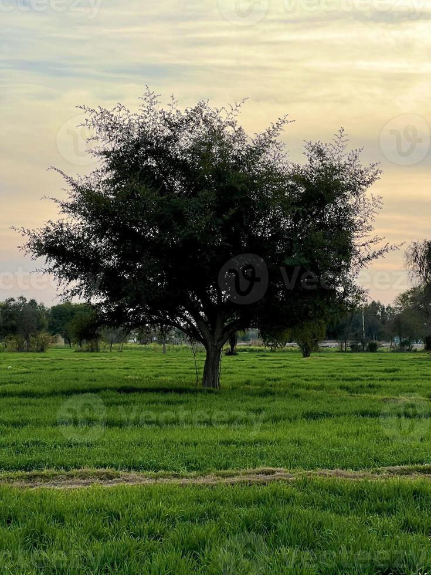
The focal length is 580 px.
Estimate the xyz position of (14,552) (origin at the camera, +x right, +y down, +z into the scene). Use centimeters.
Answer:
(-212, 280, 612)

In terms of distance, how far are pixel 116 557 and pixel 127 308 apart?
20.4m

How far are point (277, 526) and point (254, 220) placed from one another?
18011 millimetres

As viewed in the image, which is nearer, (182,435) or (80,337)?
(182,435)

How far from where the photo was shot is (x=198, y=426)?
14992 mm

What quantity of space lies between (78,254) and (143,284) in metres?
4.07

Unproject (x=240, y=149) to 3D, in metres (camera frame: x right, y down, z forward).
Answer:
(1.07, -5.86, 24.66)

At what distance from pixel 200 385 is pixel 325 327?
7947 mm

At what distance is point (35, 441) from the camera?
40.8ft

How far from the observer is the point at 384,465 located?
10.4 m

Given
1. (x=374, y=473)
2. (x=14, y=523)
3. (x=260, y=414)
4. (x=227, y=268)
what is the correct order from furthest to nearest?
(x=227, y=268)
(x=260, y=414)
(x=374, y=473)
(x=14, y=523)

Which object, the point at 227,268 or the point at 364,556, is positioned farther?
the point at 227,268

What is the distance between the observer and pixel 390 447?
11.7 m

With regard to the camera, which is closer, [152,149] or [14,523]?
[14,523]

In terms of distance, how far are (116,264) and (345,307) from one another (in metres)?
10.4

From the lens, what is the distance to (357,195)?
1005 inches

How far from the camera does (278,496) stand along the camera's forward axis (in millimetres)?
8062

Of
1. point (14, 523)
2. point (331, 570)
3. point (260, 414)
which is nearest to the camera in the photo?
point (331, 570)

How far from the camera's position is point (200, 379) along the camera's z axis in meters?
31.5

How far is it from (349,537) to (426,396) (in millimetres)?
19128

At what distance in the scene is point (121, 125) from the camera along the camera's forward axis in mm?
25344

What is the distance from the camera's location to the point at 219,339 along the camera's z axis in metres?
26.2

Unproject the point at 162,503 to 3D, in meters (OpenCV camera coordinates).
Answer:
(-0.70, 2.83, 7.57)
